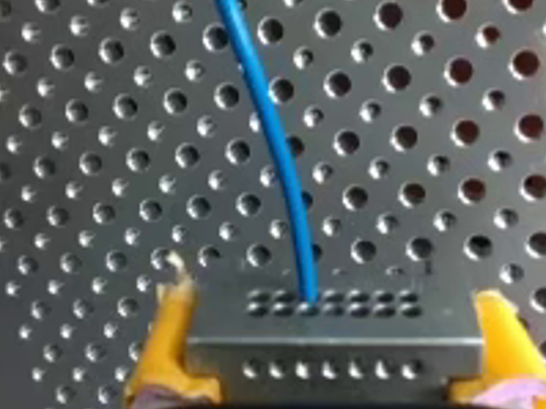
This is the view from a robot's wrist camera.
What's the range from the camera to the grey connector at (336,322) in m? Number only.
0.113
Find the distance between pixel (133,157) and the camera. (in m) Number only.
0.310
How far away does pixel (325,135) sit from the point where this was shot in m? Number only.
0.280
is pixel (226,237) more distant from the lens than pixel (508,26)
yep
